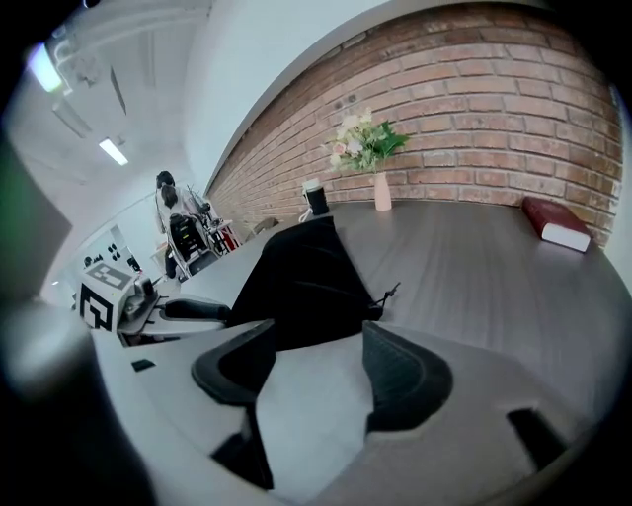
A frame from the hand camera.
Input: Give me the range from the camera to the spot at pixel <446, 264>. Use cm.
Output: 21.4
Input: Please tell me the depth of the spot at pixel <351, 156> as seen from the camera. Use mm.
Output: 402
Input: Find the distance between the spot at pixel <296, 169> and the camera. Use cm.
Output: 87.0
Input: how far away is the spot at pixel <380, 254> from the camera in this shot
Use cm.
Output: 29.9
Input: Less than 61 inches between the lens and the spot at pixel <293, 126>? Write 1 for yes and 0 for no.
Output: 1
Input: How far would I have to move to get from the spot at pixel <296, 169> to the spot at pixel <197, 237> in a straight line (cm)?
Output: 112.8
